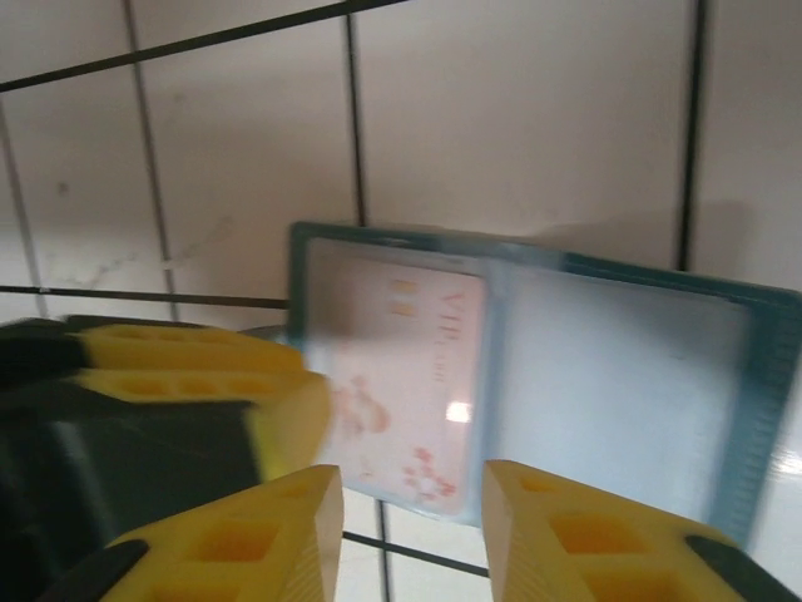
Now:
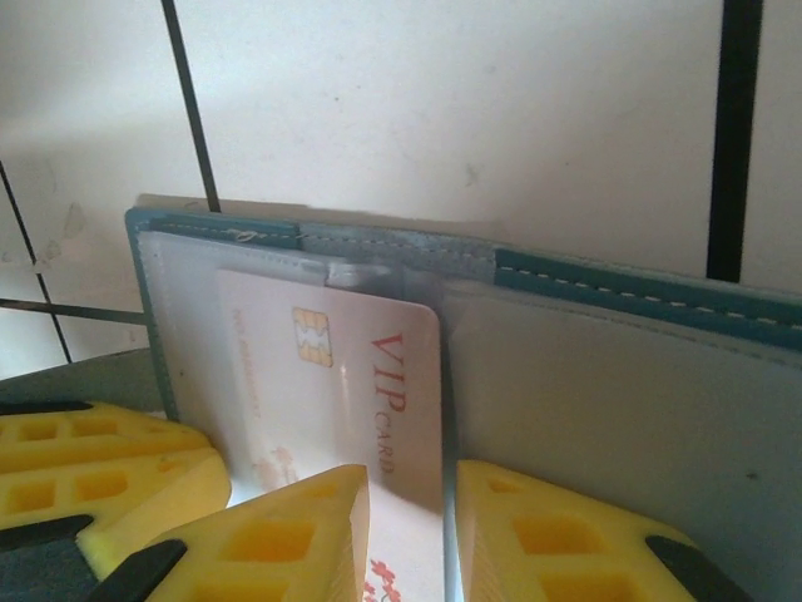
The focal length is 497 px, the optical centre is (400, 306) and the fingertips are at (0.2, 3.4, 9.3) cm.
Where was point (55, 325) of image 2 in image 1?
[173, 312]
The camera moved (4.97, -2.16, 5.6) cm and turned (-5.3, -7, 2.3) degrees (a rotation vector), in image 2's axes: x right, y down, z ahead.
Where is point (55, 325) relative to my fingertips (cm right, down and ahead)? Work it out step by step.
Match in image 1: (173, 312)
Lens distortion: small
Corrected for the turn = (173, 312) rotated by (5.3, 7, -2.3) degrees = (242, 274)
Disparity in x = 242 - 55 = 187 px
Pixels from centre = 242 - 400 = -158 px
Depth = (focal length * move right - pixels from centre * move ahead) / disparity = (497 * 4.97 - (-158) * 5.6) / 187 = (2470.09 - (-884.8)) / 187 = 3354.89 / 187 = 17.9 cm
Right of the camera: about -12.6 cm
Down from the camera: about 0.7 cm
Offset = (right, down, depth) - fingertips = (-12.6, 0.7, 17.9) - (0.2, 3.4, 9.3) = (-12.8, -2.7, 8.6) cm
Between the fingers? no
